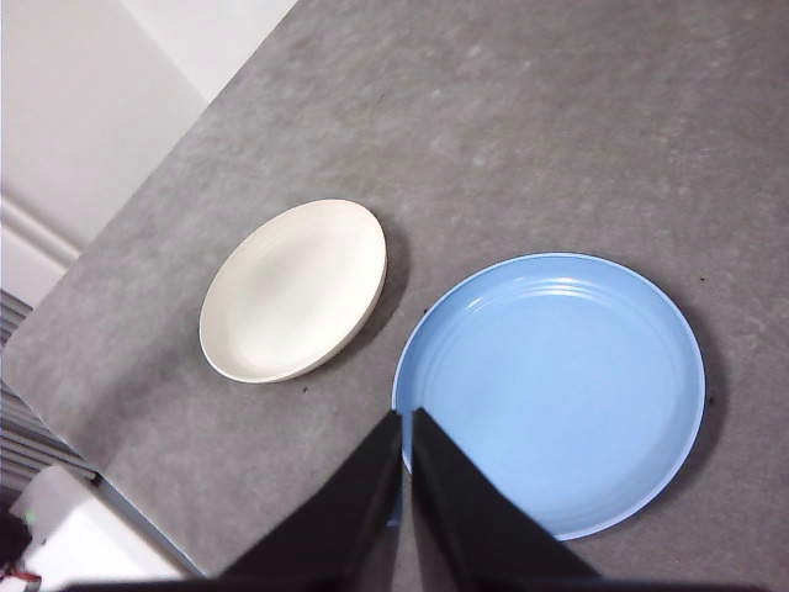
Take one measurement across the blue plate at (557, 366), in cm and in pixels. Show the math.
Physical span ≈ 19.3 cm
Edges: (421, 321), (689, 449)
Apparent span = √((689 - 421)² + (449 - 321)²) = 297 px
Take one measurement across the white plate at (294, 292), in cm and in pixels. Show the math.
Physical span ≈ 19.6 cm
Edges: (217, 370), (372, 215)
Apparent span = √((372 - 217)² + (370 - 215)²) = 219 px
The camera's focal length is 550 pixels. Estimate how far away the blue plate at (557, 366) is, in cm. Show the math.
Distance from the camera = focal length × physical span / apparent span = 550 × 19.3 / 297 = 35.7 cm
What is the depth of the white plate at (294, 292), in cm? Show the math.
Distance from the camera = focal length × physical span / apparent span = 550 × 19.6 / 219 = 49.2 cm
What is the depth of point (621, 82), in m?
0.511
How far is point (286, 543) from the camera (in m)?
0.073
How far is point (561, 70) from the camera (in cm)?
55.5
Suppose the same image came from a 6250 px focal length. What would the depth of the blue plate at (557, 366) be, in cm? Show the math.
Distance from the camera = focal length × physical span / apparent span = 6250 × 19.3 / 297 = 406.1 cm
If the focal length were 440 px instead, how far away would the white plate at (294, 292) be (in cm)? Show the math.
Distance from the camera = focal length × physical span / apparent span = 440 × 19.6 / 219 = 39.4 cm
